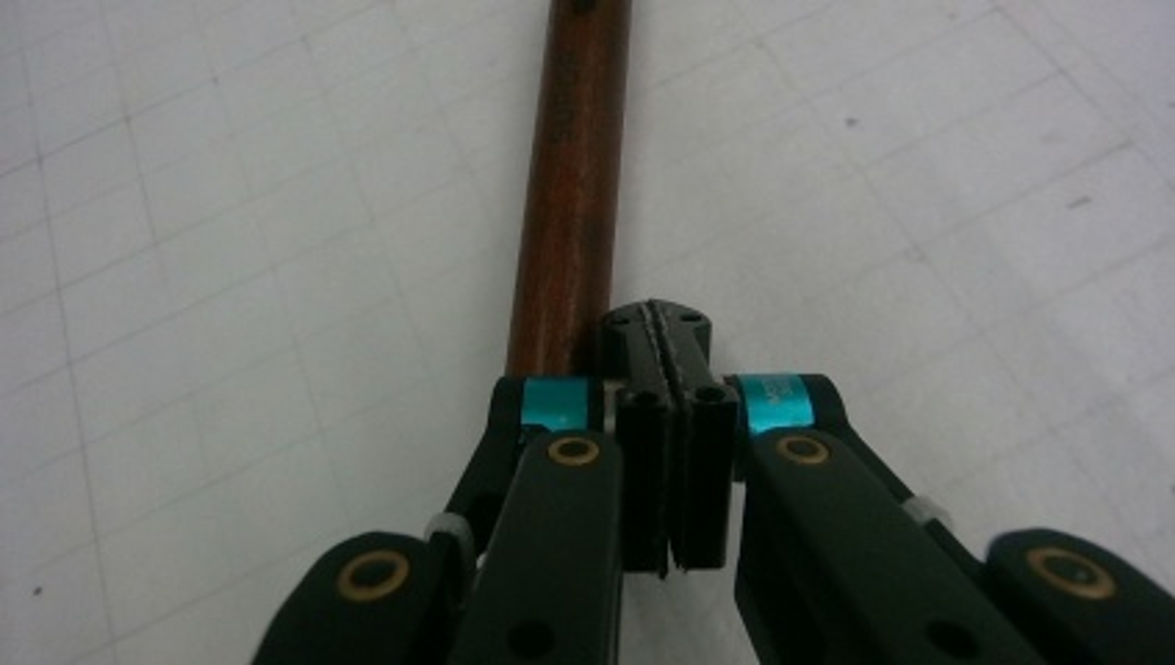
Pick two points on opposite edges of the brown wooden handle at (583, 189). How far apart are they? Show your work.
Physical size ≈ 1.4 cm
Edge pixels: (530, 183), (616, 194)
Size in pixels = sqrt((616 - 530)^2 + (194 - 183)^2) = 87 px
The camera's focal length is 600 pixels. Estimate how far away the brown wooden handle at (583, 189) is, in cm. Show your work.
Distance = focal length * physical size / size in pixels = 600 * 1.4 / 87 = 9.7 cm
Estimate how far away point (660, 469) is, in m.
0.074
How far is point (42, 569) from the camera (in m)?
0.115
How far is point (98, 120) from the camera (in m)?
0.150
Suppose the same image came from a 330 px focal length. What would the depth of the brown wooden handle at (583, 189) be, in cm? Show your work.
Distance = focal length * physical size / size in pixels = 330 * 1.4 / 87 = 5.3 cm
